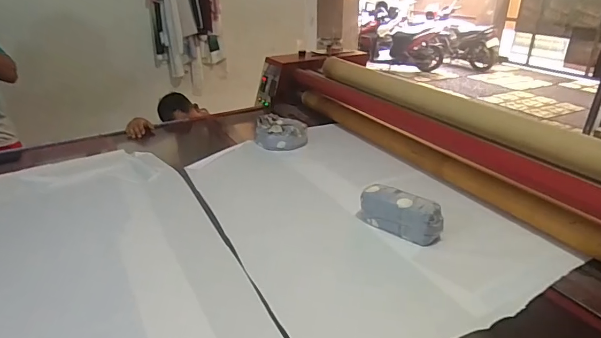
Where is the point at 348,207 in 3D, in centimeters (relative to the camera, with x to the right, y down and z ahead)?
(16.3, 13.1, 135.1)

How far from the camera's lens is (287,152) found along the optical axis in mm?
1779

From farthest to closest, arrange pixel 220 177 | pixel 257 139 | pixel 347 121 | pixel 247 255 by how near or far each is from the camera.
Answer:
pixel 347 121
pixel 257 139
pixel 220 177
pixel 247 255

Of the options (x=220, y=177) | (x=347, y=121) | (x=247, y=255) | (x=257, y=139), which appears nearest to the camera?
(x=247, y=255)

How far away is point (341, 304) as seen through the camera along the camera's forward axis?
1.074m

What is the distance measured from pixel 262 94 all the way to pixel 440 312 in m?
1.949

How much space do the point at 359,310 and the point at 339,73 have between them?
1460 millimetres

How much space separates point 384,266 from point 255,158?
79.5 cm

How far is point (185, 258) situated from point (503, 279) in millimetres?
848

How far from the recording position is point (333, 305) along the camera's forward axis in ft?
3.526

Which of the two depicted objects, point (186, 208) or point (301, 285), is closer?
point (301, 285)

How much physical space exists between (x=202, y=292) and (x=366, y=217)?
20.93 inches

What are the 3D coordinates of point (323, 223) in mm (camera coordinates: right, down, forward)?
(74, 177, 1309)

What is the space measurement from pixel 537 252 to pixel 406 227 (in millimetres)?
373

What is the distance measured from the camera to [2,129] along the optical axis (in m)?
2.121

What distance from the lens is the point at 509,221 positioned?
1.288 m

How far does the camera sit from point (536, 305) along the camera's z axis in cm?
121.3

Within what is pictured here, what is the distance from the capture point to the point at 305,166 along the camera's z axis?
5.406ft

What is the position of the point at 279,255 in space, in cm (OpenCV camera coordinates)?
(-6.2, 26.0, 119.6)

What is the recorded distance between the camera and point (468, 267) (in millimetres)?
1067

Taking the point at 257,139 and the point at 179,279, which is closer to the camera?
the point at 179,279

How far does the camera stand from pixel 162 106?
221.4 cm

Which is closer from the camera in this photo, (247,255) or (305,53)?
(247,255)
